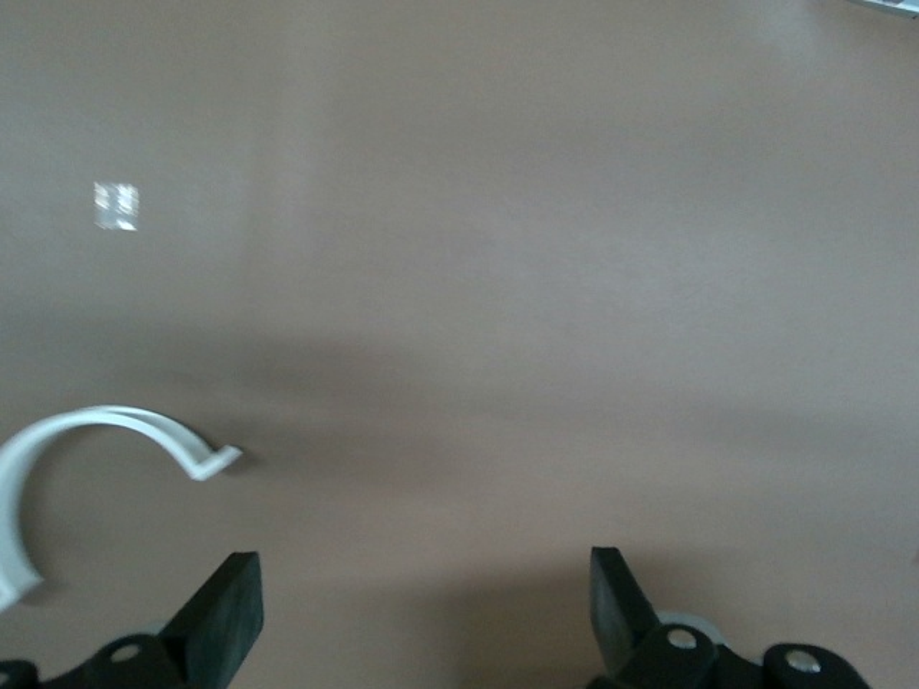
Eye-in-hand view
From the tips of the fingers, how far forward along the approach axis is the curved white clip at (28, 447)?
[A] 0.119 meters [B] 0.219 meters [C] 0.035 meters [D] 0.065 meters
B

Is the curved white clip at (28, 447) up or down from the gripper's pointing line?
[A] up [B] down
B

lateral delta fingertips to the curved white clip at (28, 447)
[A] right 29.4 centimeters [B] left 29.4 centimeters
B

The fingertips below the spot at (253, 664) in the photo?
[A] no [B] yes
A

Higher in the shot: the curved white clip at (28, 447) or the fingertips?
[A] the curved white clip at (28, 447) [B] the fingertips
A

